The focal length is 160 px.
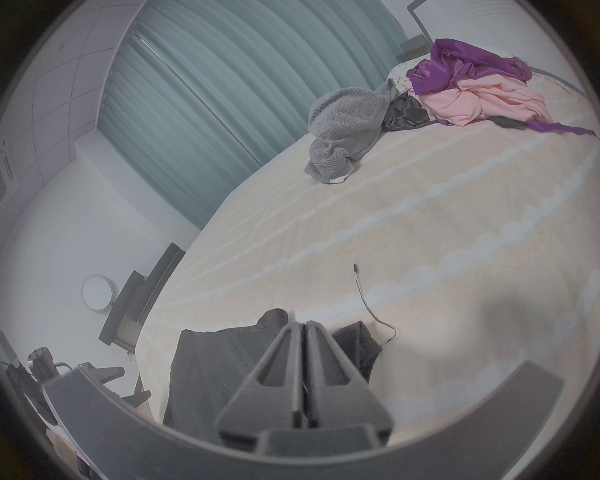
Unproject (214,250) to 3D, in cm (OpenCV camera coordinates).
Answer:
(-26.6, 3.0, 47.2)

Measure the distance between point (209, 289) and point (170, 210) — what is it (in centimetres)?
255.4

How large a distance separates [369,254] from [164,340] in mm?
533

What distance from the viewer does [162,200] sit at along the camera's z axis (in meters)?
1.965

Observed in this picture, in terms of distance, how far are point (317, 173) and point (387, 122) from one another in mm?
190

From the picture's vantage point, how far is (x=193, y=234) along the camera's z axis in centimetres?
228.1

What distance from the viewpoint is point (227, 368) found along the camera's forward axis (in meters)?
0.128

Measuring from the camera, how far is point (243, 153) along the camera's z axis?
1.449 m

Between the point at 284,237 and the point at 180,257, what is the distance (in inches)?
98.91

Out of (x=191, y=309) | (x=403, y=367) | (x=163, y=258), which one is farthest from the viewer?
(x=163, y=258)

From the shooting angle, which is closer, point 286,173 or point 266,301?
point 266,301

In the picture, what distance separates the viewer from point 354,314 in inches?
4.41

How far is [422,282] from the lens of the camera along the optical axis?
0.094m

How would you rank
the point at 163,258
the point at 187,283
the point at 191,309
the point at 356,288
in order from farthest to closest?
the point at 163,258 > the point at 187,283 > the point at 191,309 > the point at 356,288

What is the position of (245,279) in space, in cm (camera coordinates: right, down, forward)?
(-8.4, 6.1, 24.2)

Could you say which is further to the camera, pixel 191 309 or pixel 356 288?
pixel 191 309

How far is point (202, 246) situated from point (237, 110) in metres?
1.281

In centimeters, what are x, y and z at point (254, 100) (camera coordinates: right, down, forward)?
(-38.1, -117.6, 107.7)

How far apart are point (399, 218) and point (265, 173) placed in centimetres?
82.2

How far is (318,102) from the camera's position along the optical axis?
0.903 feet

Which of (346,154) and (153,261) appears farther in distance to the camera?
(153,261)

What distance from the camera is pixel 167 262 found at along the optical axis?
6.187 feet

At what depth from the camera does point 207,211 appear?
6.828ft
